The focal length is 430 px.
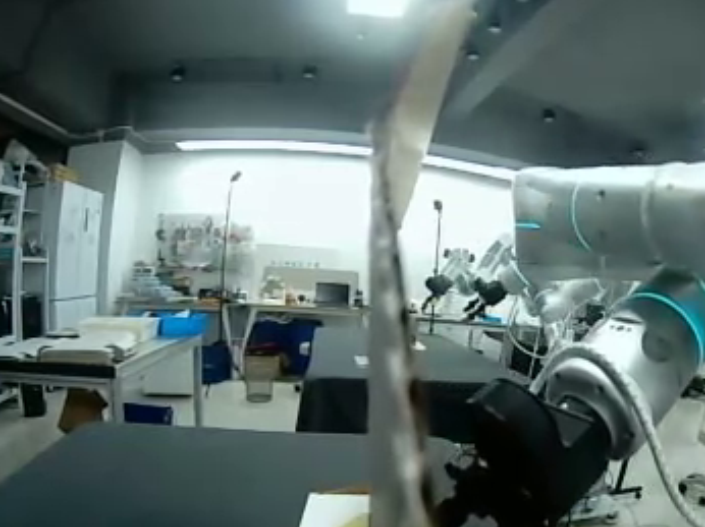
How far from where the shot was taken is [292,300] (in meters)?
4.278

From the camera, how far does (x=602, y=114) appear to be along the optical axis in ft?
13.287

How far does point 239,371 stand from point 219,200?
6.181ft

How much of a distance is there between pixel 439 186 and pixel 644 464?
3.418 m

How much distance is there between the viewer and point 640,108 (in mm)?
3590

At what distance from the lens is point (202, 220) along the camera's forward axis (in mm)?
4518

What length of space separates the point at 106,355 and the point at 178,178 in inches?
150.26

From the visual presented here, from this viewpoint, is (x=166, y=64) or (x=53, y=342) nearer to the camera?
(x=53, y=342)

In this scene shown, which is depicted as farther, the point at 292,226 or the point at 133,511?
the point at 292,226

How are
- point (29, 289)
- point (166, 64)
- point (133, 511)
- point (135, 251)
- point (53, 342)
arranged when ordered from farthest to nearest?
point (135, 251) → point (166, 64) → point (29, 289) → point (53, 342) → point (133, 511)

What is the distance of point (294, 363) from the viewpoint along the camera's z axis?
13.158ft

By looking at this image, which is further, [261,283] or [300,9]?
[261,283]

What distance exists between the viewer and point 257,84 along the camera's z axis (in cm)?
435.6

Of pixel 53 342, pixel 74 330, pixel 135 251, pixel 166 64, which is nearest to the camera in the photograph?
pixel 53 342

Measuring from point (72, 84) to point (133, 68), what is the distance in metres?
0.805

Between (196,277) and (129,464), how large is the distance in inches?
162.90

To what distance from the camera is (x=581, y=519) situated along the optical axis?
60.49 inches

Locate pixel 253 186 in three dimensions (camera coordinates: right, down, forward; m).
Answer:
(-1.074, -0.883, 4.604)

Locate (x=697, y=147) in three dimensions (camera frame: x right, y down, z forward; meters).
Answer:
(3.727, -1.606, 3.547)

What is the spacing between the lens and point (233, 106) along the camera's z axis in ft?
14.199

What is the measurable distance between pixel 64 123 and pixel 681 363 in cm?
490.8

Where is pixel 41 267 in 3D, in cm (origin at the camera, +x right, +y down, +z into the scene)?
(-258.7, -14.5, 292.1)

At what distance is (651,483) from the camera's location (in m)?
1.872
